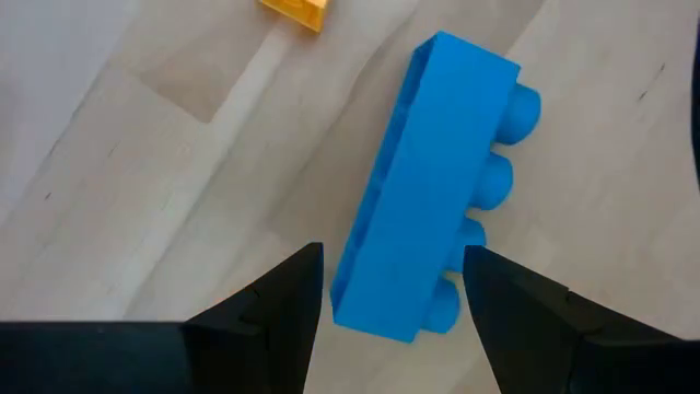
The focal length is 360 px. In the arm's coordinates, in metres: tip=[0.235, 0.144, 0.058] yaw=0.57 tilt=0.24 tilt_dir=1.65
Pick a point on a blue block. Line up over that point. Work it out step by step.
Blue block: at (465, 107)
Going straight down, the gripper lands at: (367, 232)
Error right in the picture ≈ 0.041 m
Error up in the picture ≈ 0.051 m
Picture right, in the arm's axes = (cos(yaw), sin(yaw)) = (cos(0.57), sin(0.57)) = (0.842, 0.540)
Picture up, in the arm's axes = (-sin(yaw), cos(yaw)) = (-0.540, 0.842)
Move = error right × picture right + error up × picture up = 0.041 × (0.842, 0.540) + 0.051 × (-0.540, 0.842) = (0.007, 0.065) m
Goal = tip + move = (0.235, 0.144) + (0.007, 0.065) = (0.242, 0.209) m
Distance to move = √(0.007² + 0.065²) = 0.065 m
Lined up to begin with (within 0.02 m)? 0.065 ≥ 0.02, so no
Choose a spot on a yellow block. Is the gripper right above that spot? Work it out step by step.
Yellow block: at (307, 16)
Going straight down, the gripper lands at: (367, 232)
Error right in the picture ≈ -0.022 m
Error up in the picture ≈ 0.090 m
Picture right, in the arm's axes = (cos(yaw), sin(yaw)) = (cos(0.57), sin(0.57)) = (0.842, 0.540)
Picture up, in the arm's axes = (-sin(yaw), cos(yaw)) = (-0.540, 0.842)
Move = error right × picture right + error up × picture up = -0.022 × (0.842, 0.540) + 0.090 × (-0.540, 0.842) = (-0.067, 0.064) m
Goal = tip + move = (0.235, 0.144) + (-0.067, 0.064) = (0.168, 0.208) m
Distance to move = √((-0.067)² + 0.064²) = 0.093 m
Lined up (within 0.02 m)? 0.093 ≥ 0.02, so no
